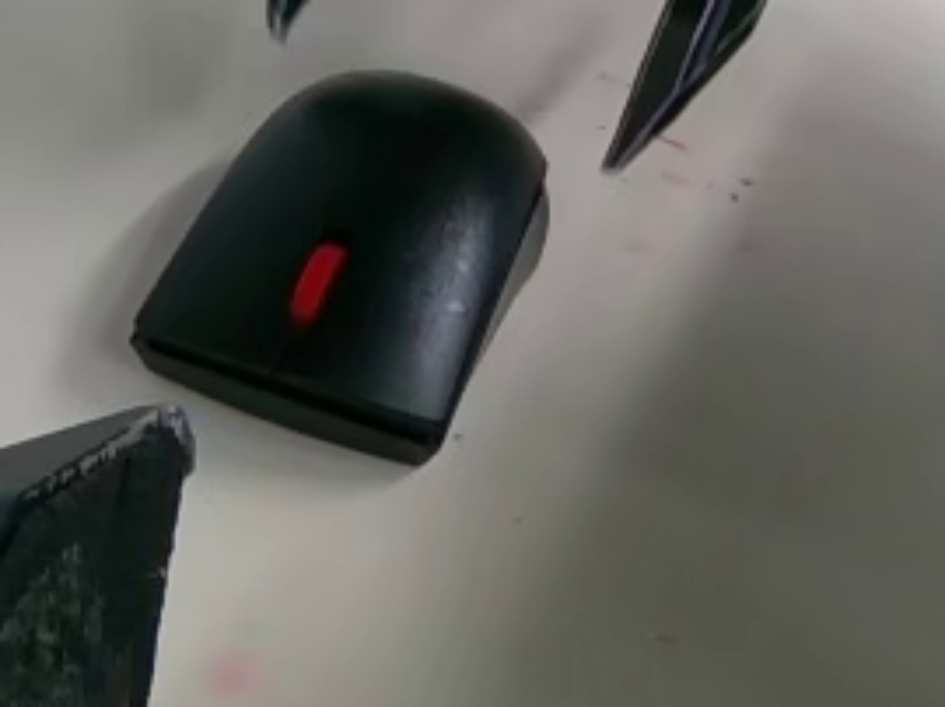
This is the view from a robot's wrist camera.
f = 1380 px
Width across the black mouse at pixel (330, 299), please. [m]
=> Roughly 0.059 m.
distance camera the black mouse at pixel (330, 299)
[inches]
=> Around 9.6 in.
